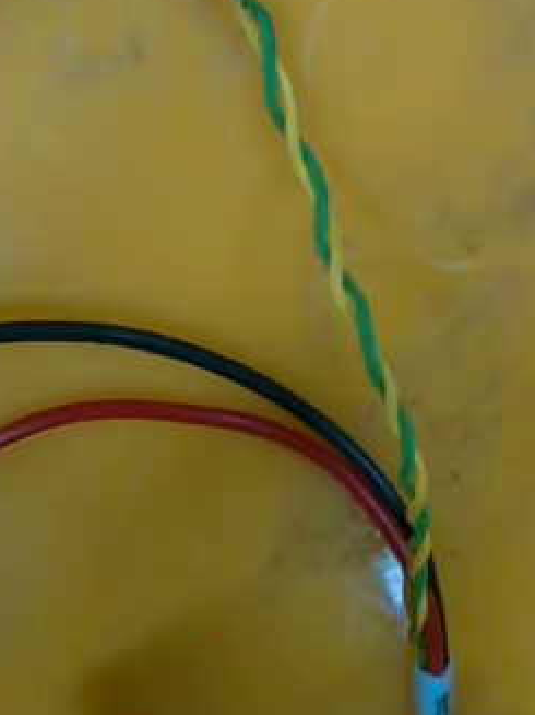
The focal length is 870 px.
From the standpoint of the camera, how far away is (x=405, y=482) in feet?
0.293

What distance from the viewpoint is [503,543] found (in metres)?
0.093

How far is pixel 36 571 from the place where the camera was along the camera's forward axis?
95 mm

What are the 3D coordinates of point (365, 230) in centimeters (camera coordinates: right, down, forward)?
(0.9, -1.1, 7.6)

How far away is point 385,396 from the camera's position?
0.277ft

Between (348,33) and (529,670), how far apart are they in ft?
0.252

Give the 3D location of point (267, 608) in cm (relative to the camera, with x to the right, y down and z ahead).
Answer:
(0.0, 2.9, 9.8)

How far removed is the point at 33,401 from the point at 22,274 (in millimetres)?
13

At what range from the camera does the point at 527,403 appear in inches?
3.34

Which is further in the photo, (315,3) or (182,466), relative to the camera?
(182,466)

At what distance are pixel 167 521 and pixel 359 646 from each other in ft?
0.093

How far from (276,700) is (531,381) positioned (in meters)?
0.052

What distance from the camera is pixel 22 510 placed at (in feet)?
0.300

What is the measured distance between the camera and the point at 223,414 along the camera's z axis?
85mm

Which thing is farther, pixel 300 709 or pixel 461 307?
pixel 300 709

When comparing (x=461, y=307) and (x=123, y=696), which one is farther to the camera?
(x=123, y=696)

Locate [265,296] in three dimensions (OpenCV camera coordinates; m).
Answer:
(0.000, -0.006, 0.079)

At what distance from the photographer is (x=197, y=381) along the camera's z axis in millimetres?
84

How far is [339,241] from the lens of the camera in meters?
0.077
